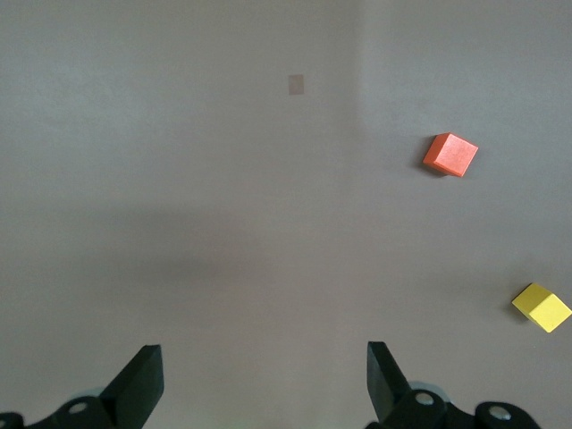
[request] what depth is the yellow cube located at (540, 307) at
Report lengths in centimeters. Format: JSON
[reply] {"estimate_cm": 54.3}
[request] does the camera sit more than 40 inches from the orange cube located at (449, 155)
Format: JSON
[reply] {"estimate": false}
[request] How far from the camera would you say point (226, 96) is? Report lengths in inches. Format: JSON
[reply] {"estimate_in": 21.3}
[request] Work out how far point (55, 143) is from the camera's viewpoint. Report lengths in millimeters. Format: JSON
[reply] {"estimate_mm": 560}
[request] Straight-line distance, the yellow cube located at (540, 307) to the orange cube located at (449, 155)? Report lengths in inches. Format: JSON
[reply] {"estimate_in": 11.3}
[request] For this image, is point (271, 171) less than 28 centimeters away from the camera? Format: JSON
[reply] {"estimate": false}
